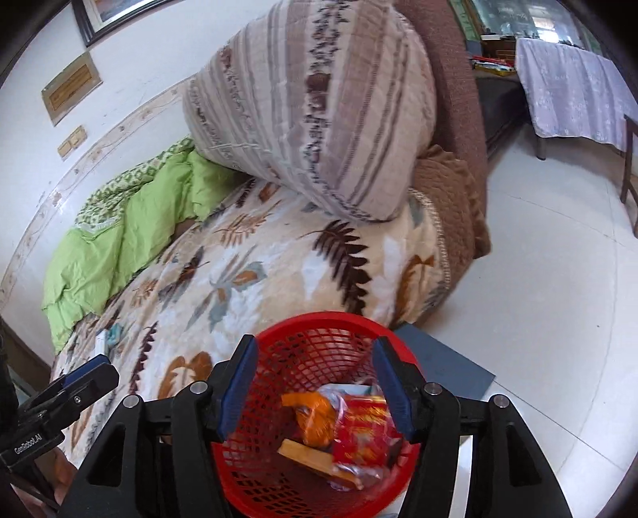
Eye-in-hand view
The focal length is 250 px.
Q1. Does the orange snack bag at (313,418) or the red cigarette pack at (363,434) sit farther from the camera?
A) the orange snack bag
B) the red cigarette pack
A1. A

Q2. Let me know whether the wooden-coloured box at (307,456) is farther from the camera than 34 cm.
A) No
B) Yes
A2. A

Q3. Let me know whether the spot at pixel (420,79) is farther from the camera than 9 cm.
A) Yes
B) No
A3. A

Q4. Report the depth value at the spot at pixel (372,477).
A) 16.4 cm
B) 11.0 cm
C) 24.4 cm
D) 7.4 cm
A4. A

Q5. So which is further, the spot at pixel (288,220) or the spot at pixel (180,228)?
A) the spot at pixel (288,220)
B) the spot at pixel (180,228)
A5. B

